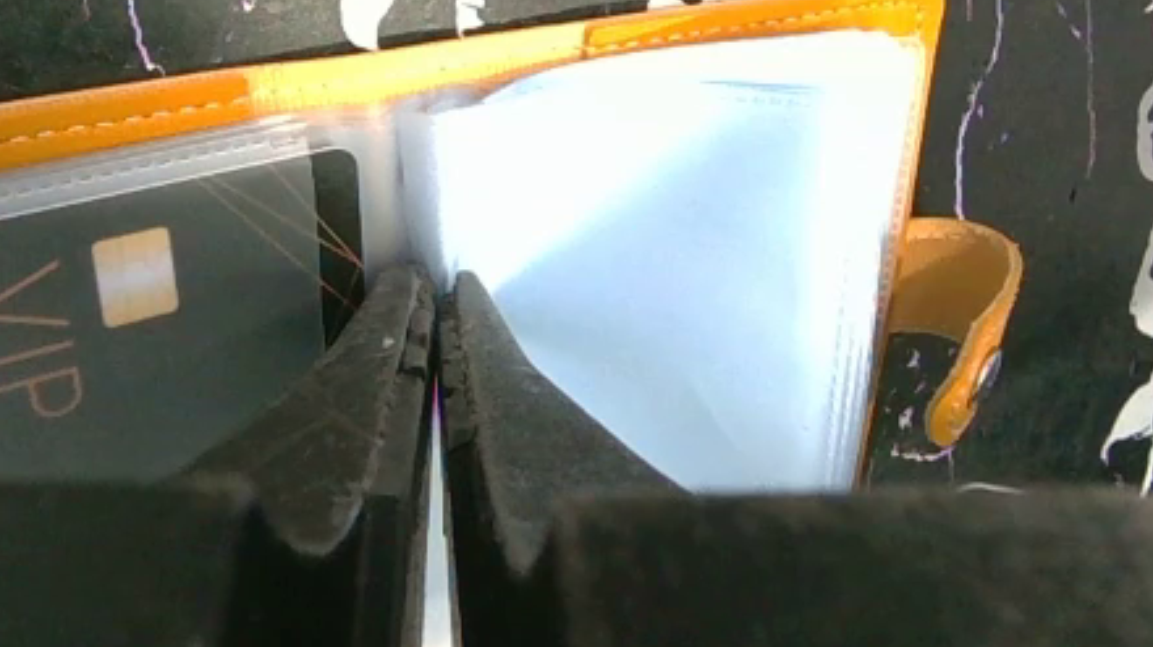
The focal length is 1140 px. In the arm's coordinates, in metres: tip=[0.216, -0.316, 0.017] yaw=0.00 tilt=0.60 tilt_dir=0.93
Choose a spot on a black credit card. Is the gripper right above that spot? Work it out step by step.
Black credit card: pixel (103, 328)
Spot straight below the gripper: (421, 280)
Gap right in the picture ≈ -0.041 m
Gap up in the picture ≈ 0.006 m (measured parallel to the ground, though from here the point appears below the landing spot)
Picture right, in the arm's axes = (cos(yaw), sin(yaw)) = (cos(0.00), sin(0.00)) = (1.000, 0.000)
Picture up, in the arm's axes = (-sin(yaw), cos(yaw)) = (0.000, 1.000)
Move = gap right * picture right + gap up * picture up = -0.041 * (1.000, 0.000) + 0.006 * (0.000, 1.000) = (-0.041, 0.006) m
Goal = tip + move = (0.216, -0.316) + (-0.041, 0.006) = (0.175, -0.310) m
Distance to move = sqrt((-0.041)^2 + 0.006^2) = 0.041 m
Lined up (within 0.02 m)? 0.041 >= 0.02, so no
